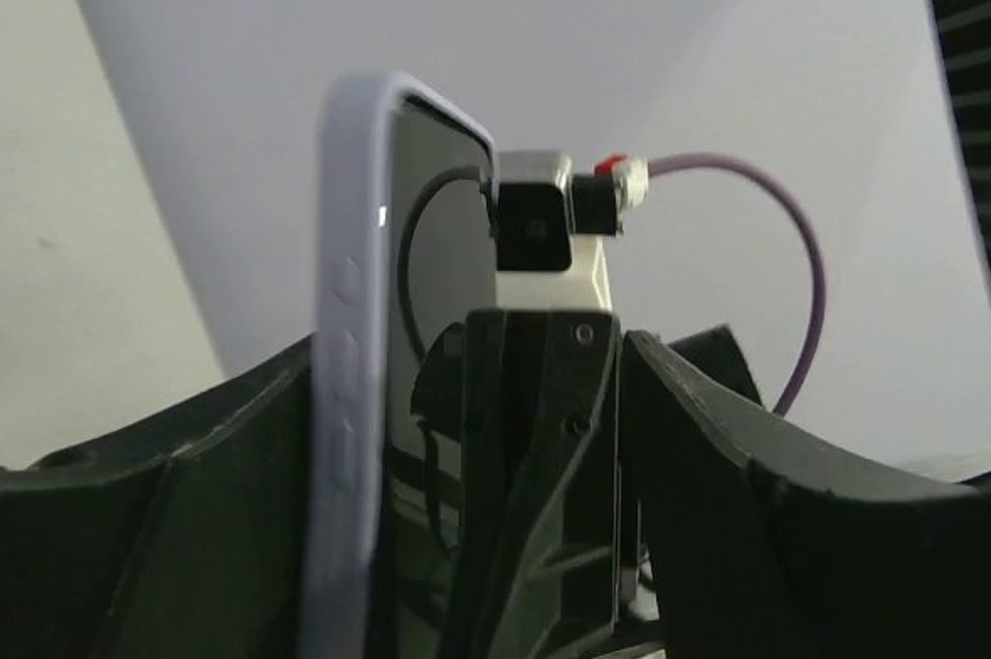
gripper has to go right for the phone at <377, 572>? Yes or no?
No
